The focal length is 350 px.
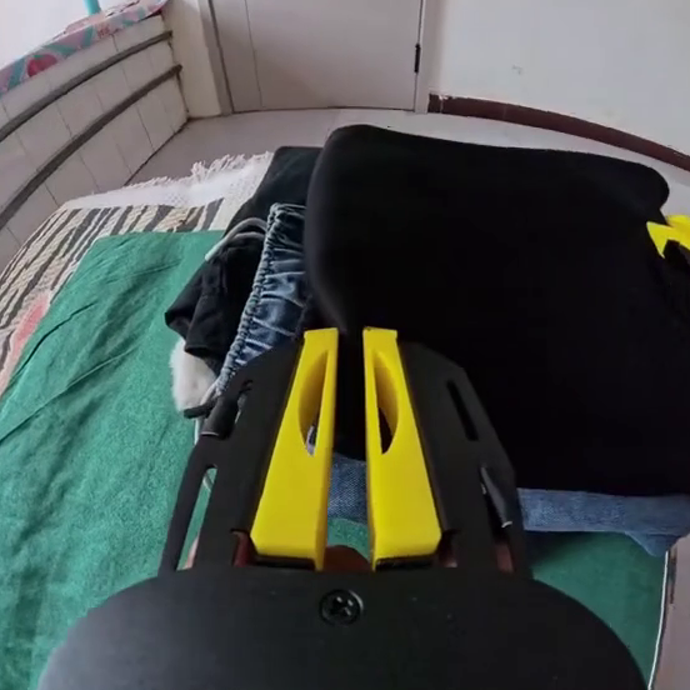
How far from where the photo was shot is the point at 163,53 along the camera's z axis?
1.517 metres

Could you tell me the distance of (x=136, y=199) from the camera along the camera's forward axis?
0.645m

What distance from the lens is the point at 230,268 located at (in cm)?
35.8

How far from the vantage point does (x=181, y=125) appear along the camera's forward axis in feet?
6.432

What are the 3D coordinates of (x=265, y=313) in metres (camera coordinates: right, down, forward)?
(-0.073, -0.029, 0.319)

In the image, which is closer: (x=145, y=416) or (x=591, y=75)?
(x=145, y=416)

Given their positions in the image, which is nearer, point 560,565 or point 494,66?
point 560,565

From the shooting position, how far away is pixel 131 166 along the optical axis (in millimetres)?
1625

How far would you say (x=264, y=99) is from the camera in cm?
192.7

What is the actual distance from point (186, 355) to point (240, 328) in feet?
0.290

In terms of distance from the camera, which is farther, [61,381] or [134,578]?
[61,381]

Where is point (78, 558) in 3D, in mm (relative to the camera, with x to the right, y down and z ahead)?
(-309, 246, 293)

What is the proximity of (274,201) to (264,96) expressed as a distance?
2136 millimetres

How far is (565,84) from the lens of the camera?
1.522 meters

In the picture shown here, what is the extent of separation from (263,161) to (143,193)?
30.4 centimetres

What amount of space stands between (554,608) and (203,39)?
2.552 meters

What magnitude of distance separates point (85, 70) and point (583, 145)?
281.0cm

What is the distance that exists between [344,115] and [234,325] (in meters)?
2.107

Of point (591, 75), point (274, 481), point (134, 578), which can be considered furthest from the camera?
point (591, 75)

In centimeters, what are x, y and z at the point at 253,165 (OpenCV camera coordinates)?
(-16.6, -32.1, 57.5)

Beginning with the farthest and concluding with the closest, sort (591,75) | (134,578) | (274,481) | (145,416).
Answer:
(591,75), (145,416), (134,578), (274,481)

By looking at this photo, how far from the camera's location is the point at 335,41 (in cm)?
158.3

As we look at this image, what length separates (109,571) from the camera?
28.9 cm
